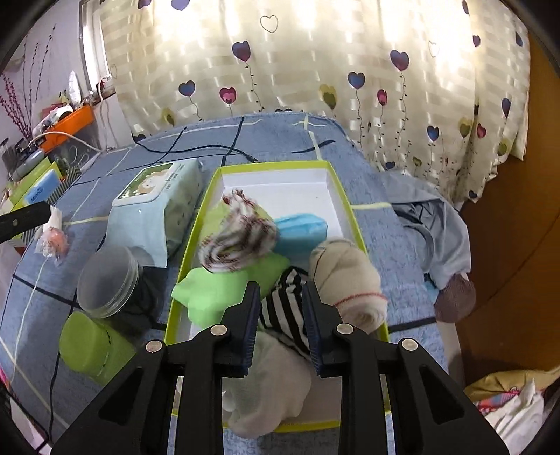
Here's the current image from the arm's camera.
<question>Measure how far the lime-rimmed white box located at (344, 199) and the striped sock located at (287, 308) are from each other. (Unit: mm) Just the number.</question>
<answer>127</answer>
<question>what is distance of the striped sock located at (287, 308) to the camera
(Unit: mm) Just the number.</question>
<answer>128</answer>
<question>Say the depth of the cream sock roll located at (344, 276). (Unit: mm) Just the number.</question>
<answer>119</answer>
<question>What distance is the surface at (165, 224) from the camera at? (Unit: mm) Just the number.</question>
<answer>170</answer>
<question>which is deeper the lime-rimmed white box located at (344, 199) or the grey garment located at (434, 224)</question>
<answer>grey garment</answer>
